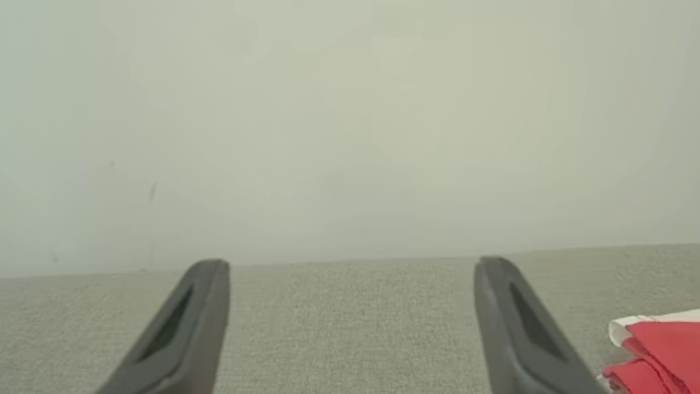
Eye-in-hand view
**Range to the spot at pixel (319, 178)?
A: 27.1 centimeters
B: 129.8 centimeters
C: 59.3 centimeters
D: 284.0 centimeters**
C

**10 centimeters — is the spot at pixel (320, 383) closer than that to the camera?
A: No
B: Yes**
A

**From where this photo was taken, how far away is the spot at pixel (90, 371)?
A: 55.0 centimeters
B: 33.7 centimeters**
B

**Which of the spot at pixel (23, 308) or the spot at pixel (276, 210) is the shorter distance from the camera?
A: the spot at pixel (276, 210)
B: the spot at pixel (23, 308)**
B

